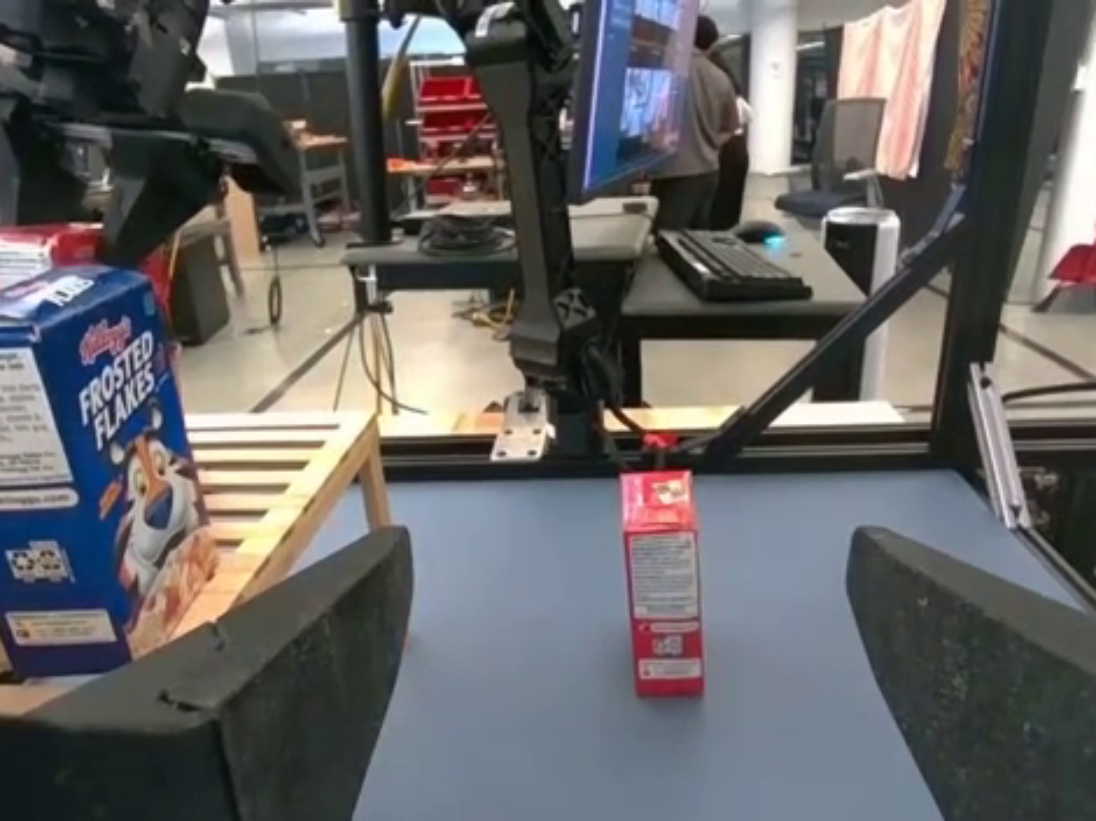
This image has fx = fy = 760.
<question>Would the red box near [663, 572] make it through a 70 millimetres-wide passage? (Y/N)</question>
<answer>Y</answer>
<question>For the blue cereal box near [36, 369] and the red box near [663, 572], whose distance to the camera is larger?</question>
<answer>red box</answer>
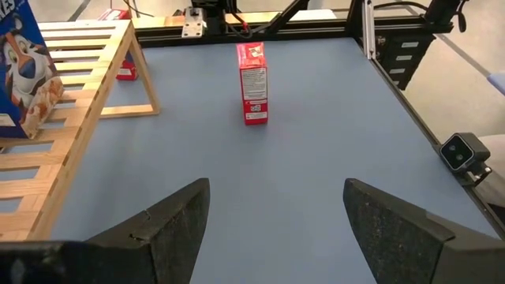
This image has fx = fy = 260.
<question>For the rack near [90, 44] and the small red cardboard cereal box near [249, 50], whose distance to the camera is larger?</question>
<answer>small red cardboard cereal box</answer>
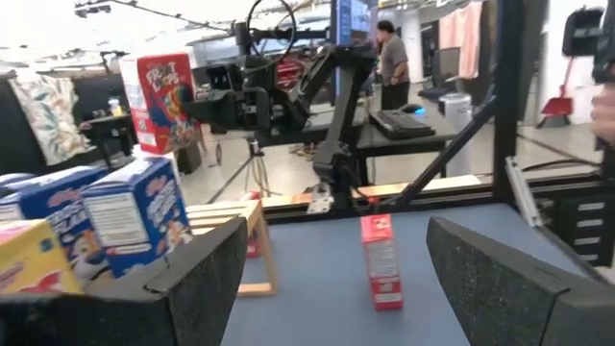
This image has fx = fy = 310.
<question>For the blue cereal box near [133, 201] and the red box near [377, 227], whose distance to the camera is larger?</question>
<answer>red box</answer>
